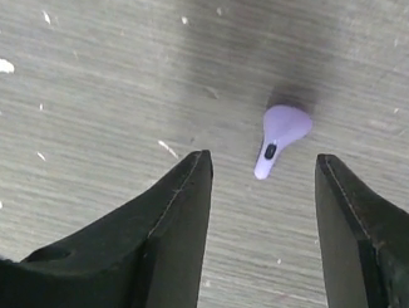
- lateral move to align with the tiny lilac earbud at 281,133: 0.006 m to the right
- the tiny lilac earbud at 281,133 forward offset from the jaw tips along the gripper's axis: 0.017 m
